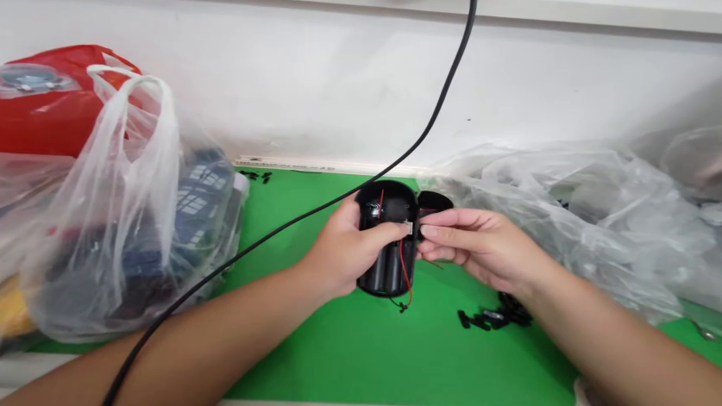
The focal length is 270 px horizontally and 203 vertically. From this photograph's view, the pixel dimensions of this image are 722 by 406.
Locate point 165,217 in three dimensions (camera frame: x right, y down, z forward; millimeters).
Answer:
(-143, 13, 208)

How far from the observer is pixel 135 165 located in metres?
0.18

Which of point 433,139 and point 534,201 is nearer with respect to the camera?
point 534,201

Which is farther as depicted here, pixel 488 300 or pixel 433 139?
pixel 433 139

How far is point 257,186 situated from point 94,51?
0.30 metres

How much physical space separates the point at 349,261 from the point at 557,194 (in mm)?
415

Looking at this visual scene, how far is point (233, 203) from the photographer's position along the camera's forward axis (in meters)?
0.37

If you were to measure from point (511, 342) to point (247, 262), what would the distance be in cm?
29.9

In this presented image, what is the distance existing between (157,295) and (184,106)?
334mm

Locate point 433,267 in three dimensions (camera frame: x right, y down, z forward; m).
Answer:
(0.093, 0.104, 0.365)

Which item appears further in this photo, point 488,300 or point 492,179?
point 492,179

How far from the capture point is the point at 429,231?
27.5 cm

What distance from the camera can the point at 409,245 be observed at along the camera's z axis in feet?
0.90

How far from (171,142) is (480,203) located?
38.9cm

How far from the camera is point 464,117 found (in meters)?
0.40

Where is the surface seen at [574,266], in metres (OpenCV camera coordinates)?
(0.222, 0.084, 0.297)

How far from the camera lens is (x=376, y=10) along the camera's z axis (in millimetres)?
261

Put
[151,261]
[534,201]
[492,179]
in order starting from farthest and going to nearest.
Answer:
[492,179]
[534,201]
[151,261]

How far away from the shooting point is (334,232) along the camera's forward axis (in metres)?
0.26

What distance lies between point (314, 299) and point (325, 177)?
11.04 inches

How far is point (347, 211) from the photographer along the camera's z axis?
10.83 inches

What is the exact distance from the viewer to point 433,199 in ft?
1.30

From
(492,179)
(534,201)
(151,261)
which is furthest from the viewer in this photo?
(492,179)
